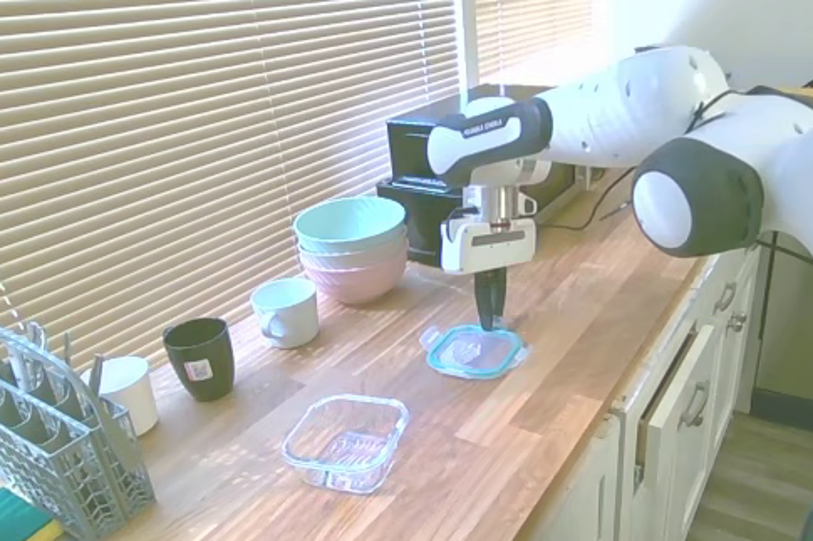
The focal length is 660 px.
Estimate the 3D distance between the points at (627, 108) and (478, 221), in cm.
37.7
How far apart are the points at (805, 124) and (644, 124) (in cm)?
13.7
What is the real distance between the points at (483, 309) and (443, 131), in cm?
30.0
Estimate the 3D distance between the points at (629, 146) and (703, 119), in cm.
8.1
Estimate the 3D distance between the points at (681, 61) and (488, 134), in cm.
25.2
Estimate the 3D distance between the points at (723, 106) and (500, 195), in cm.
42.8
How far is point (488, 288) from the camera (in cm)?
101.4
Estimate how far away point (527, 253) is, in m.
1.069
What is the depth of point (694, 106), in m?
0.586
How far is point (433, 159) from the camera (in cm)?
86.9
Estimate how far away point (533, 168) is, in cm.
88.8
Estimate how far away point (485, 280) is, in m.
1.006
